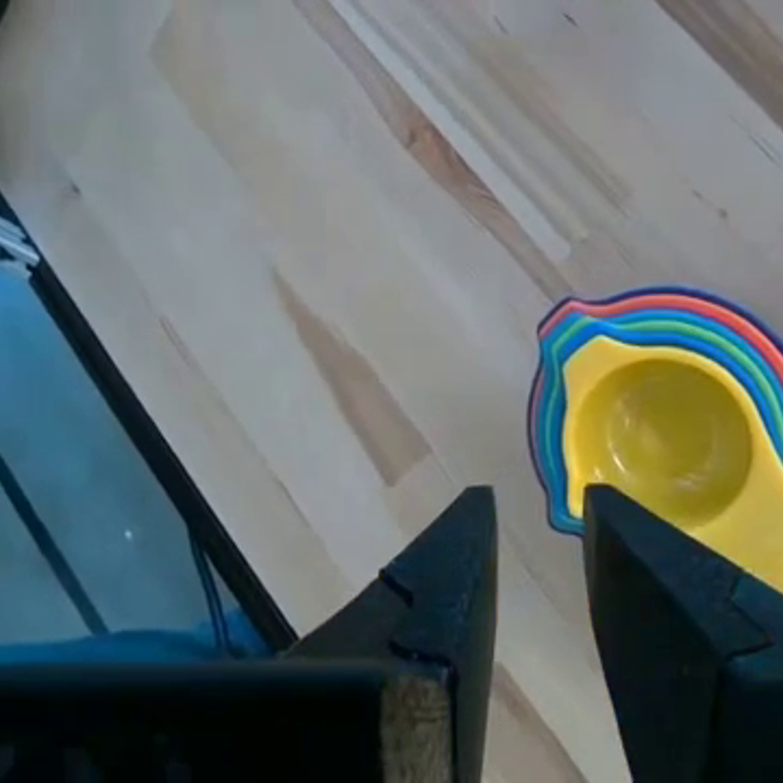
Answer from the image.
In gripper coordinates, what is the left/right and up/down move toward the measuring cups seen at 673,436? Go 0.045 m to the right and 0.025 m down.
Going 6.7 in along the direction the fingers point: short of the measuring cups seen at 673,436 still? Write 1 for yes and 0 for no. 0
